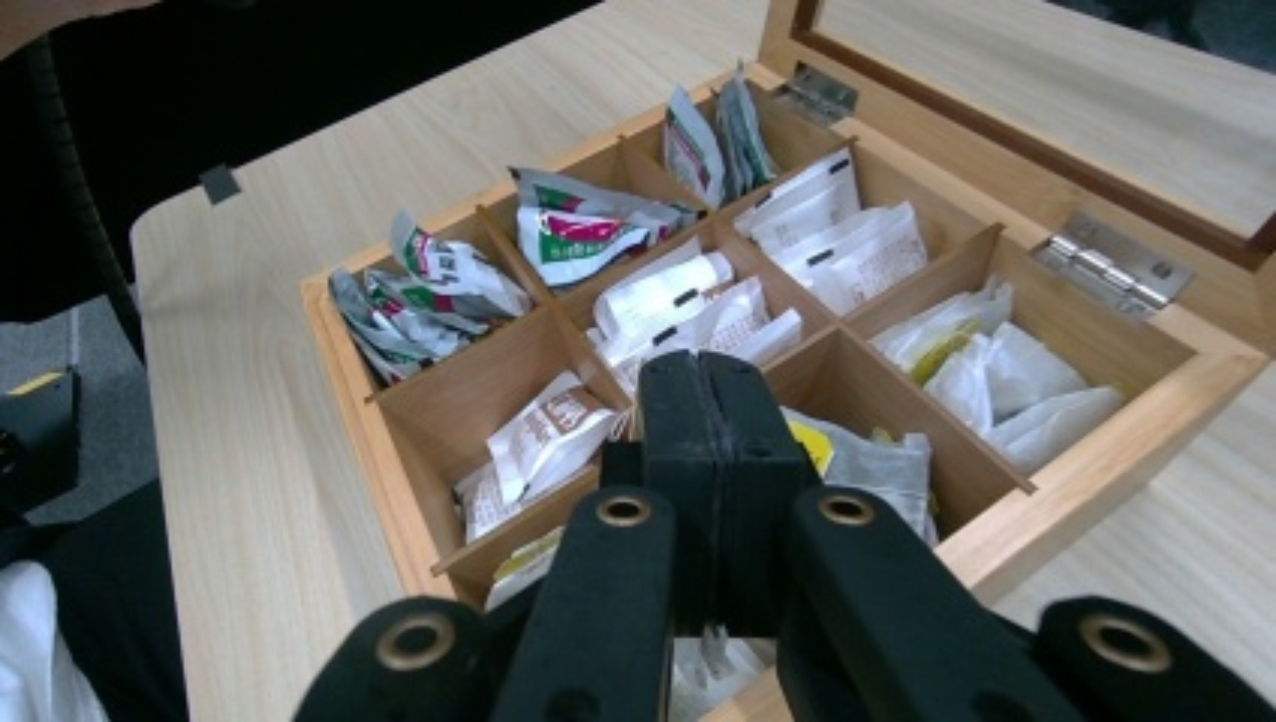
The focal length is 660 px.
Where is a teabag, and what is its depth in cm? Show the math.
Position in the image: (543, 443)
Opposite edges: (500, 483), (594, 399)
Apparent span = sqrt((594 - 500)**2 + (483 - 399)**2) = 126 px
Real span ~ 4.3 cm
Depth = focal length * real span / apparent span = 660 * 4.3 / 126 = 22.5 cm
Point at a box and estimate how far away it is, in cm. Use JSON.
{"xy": [1030, 218], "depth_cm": 21.9}
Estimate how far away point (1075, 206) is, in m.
0.21
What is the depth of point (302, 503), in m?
0.29
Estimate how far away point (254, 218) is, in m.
0.43
